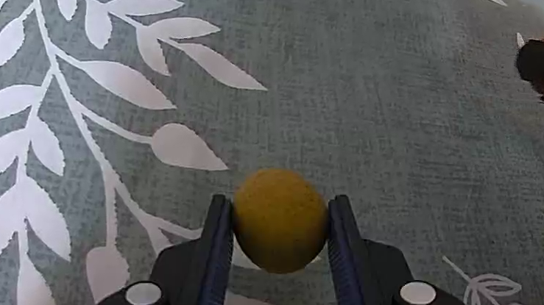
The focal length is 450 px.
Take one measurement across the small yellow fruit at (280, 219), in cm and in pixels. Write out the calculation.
Actual span ≈ 2.9 cm
Endpoints: (280, 168), (280, 274)
Span in the image = 274 - 168 = 106 px
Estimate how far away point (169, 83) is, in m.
0.183
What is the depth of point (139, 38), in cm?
19.8
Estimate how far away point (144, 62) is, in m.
0.188
